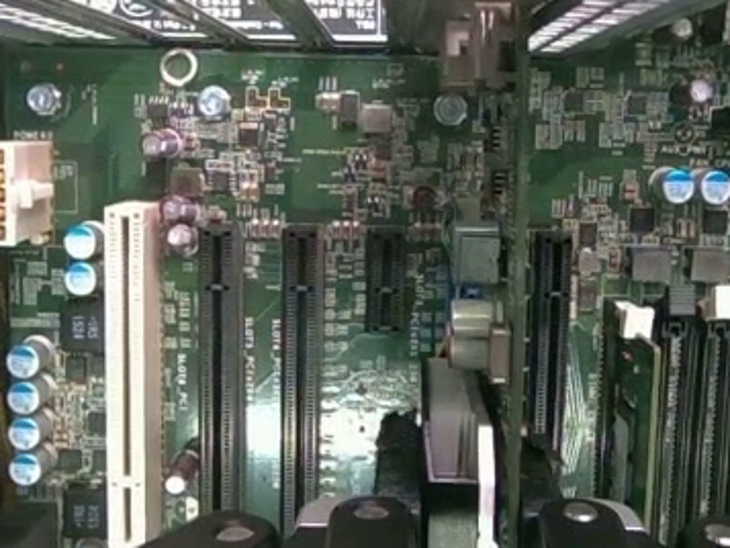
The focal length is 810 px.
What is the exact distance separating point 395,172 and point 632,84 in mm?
63

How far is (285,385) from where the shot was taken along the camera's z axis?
210 mm

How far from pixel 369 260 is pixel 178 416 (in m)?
0.063

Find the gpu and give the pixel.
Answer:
[459, 454]

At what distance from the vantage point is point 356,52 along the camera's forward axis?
19.5 centimetres

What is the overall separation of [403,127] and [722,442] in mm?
115

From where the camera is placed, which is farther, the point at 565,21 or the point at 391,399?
the point at 391,399

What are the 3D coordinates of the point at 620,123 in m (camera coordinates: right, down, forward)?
(0.064, -0.038, 0.196)

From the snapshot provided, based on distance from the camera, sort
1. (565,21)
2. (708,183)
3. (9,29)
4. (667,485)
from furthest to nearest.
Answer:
(667,485), (708,183), (9,29), (565,21)

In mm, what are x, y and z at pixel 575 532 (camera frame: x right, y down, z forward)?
(27, 33, 103)

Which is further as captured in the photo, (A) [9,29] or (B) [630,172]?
(B) [630,172]

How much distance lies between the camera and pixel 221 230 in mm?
198

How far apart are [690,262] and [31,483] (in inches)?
6.81

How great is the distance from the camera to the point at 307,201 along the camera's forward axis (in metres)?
0.203

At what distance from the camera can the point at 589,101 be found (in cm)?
19.5

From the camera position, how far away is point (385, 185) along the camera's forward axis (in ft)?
0.661

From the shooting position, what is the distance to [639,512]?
0.613 feet

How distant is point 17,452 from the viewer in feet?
0.693
